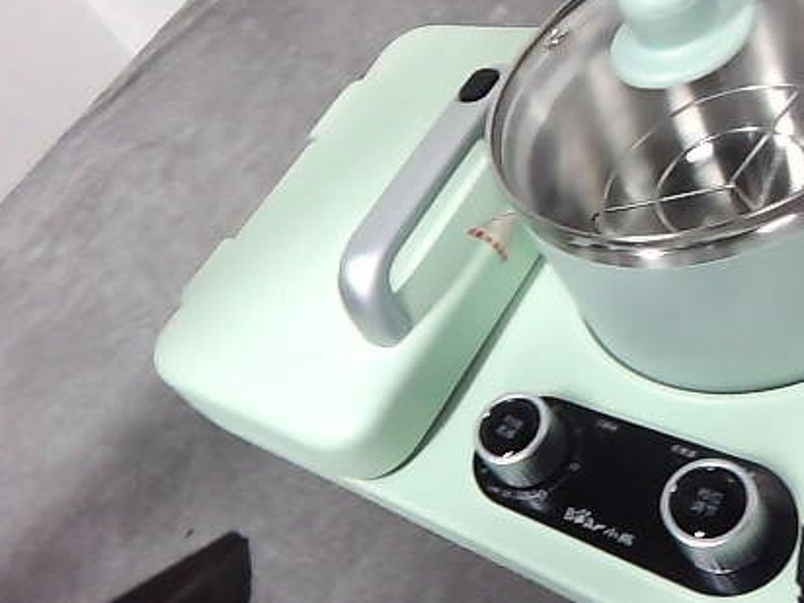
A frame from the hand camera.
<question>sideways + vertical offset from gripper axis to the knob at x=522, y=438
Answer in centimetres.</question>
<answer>0.1cm to the left, 8.3cm down</answer>
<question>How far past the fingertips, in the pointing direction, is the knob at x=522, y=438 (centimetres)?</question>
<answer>19.9cm</answer>
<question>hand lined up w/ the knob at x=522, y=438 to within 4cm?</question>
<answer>no</answer>
